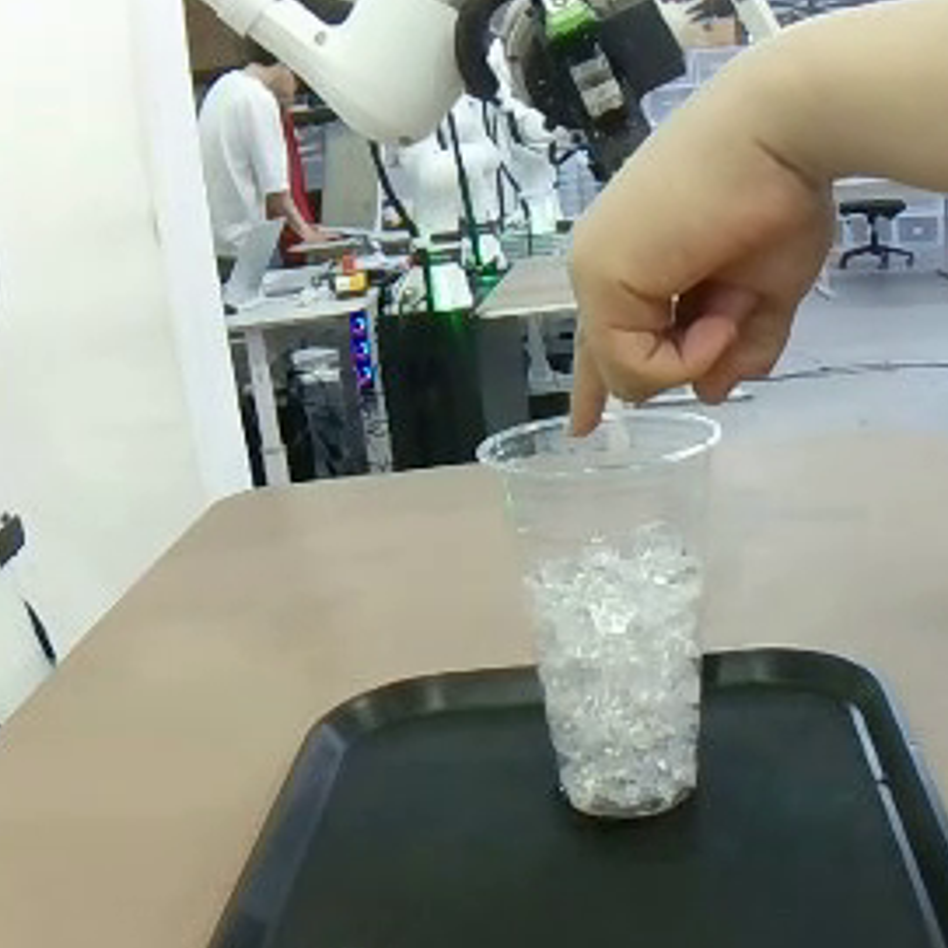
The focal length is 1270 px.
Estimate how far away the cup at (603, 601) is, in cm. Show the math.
Physical size ≈ 15.1 cm
Opposite edges: (603, 414), (603, 816)
Size in pixels = 816 − 414 = 402 px
Depth = focal length × physical size / size in pixels = 1270 × 15.1 / 402 = 47.7 cm
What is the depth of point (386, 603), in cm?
73.3
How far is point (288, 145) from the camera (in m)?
4.083
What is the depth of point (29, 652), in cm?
91.7
